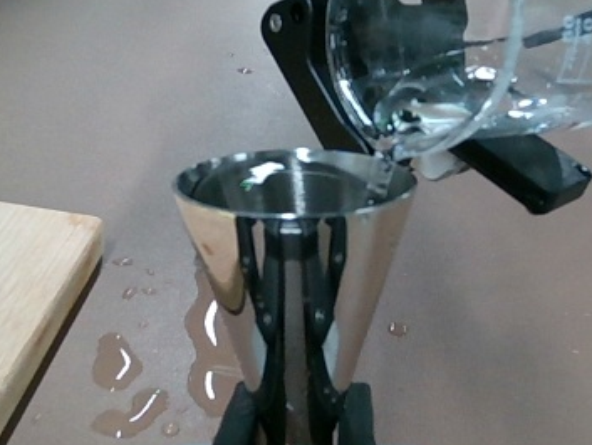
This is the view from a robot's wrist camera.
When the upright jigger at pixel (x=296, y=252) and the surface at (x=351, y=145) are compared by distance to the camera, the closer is the upright jigger at pixel (x=296, y=252).
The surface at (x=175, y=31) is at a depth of 53.6 centimeters.
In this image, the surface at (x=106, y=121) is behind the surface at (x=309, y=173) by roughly 26.2 centimeters.
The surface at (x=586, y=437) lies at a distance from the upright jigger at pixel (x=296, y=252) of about 20.1 centimeters.
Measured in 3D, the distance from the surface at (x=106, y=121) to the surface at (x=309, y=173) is 29.2 centimeters.
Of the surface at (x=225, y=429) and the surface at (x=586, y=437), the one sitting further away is the surface at (x=586, y=437).
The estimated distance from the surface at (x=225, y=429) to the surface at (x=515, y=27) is 11.4 centimeters.
